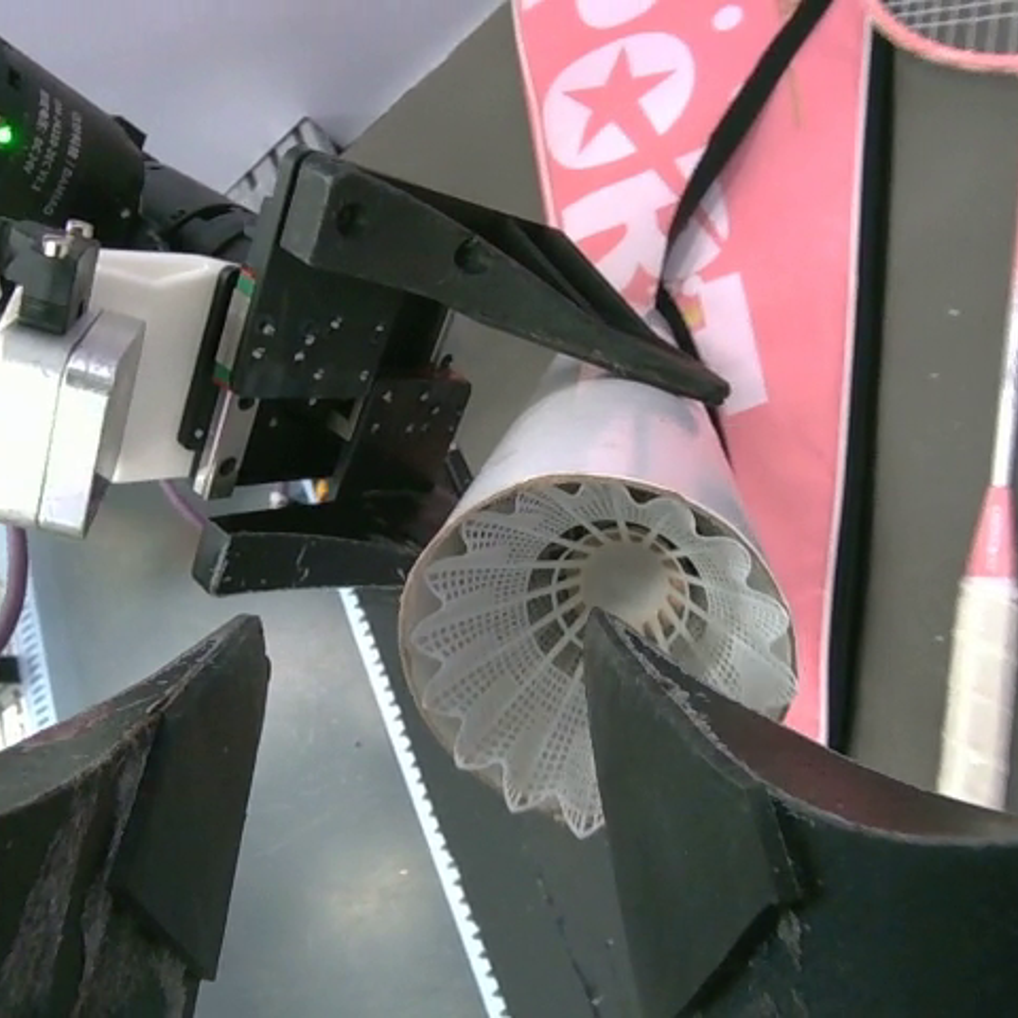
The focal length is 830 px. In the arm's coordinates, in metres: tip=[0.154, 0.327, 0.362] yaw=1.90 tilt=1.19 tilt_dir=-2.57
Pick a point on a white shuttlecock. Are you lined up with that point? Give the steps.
White shuttlecock: pixel (493, 645)
Spot straight below the gripper: (461, 635)
Offset right in the picture ≈ 0.003 m
Offset up in the picture ≈ -0.001 m
Picture right, in the arm's axes = (cos(yaw), sin(yaw)) = (cos(1.90), sin(1.90)) = (-0.323, 0.946)
Picture up, in the arm's axes = (-sin(yaw), cos(yaw)) = (-0.946, -0.323)
Move = offset right × picture right + offset up × picture up = 0.003 × (-0.323, 0.946) + (-0.001) × (-0.946, -0.323) = (0.000, 0.003) m
New position = tip + move = (0.154, 0.327) + (0.000, 0.003) = (0.154, 0.330) m
Length of the move = √(0.000² + 0.003²) = 0.003 m
Lined up (within 0.02 m)? 0.003 < 0.02, so yes
